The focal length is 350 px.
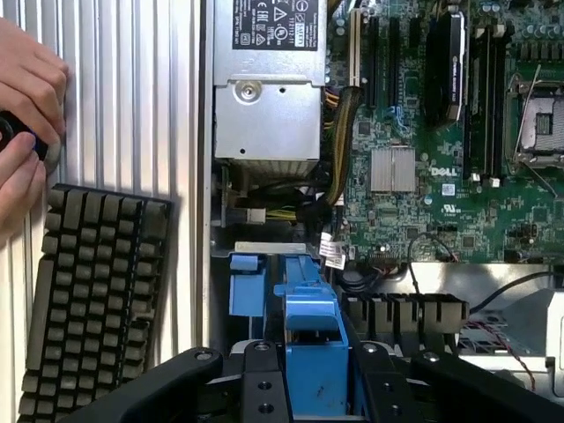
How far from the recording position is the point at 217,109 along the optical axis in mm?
207

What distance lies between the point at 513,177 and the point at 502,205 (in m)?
0.031

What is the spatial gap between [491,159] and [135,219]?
0.362 m

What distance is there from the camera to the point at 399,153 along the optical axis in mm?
345

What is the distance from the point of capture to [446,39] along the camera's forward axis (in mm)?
288

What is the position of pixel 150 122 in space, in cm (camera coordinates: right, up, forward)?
(-14.4, 10.2, 37.8)

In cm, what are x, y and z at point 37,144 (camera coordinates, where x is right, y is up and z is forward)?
(-24.9, 7.2, 34.9)

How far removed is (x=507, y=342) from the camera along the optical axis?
11.95 inches

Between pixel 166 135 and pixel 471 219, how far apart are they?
33.5cm

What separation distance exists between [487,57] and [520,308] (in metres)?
0.231

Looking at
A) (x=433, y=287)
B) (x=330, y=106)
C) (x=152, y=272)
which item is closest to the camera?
(x=330, y=106)

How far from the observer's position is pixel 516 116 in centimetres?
35.1

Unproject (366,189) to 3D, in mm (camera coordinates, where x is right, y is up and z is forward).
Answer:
(86, 26, 354)

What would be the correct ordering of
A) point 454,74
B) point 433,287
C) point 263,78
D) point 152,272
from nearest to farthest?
point 263,78 → point 454,74 → point 152,272 → point 433,287

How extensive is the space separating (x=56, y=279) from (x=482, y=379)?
37.9 centimetres

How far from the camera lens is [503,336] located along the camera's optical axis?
0.317 metres

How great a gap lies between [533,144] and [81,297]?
0.488 m

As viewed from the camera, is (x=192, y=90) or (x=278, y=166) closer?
(x=278, y=166)

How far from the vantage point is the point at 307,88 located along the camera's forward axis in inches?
8.09

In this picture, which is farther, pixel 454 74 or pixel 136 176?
pixel 136 176

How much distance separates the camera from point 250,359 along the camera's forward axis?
0.338 feet

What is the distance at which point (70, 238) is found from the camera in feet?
1.131
